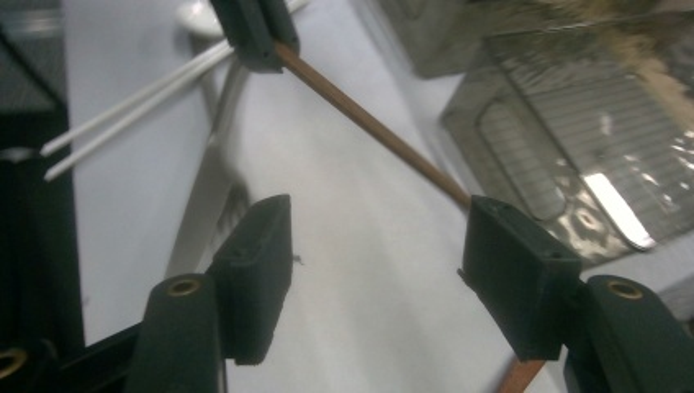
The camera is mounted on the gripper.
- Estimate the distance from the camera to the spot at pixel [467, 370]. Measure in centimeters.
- 20.7 centimetres.
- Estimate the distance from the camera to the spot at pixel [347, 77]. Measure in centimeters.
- 29.5 centimetres.
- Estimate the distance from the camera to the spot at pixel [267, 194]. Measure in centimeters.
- 23.5 centimetres.
